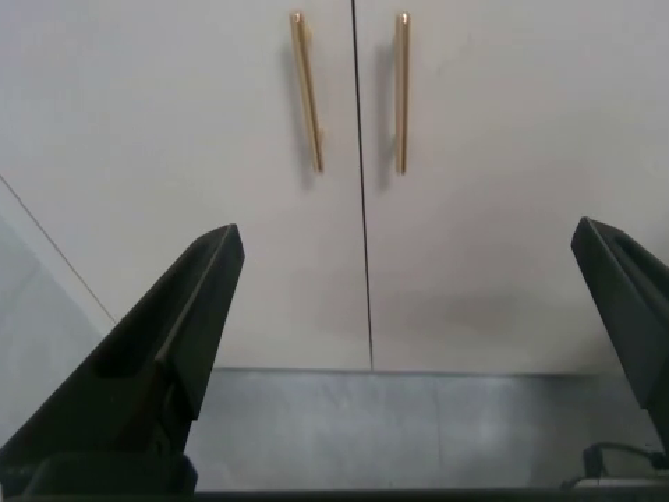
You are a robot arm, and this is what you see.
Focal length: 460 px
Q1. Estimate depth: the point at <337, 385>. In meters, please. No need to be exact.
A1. 0.87 m

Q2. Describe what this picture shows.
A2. A gripper's two dark fingers are in front of a pair of closed, pale cabinet doors with slim gold-coloured handles, above a grey surface.

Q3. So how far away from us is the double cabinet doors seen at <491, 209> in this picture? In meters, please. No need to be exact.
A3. 0.47 m

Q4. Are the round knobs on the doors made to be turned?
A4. They aren't round knobs; they're straight bar handles.

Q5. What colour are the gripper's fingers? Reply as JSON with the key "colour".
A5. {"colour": "black"}

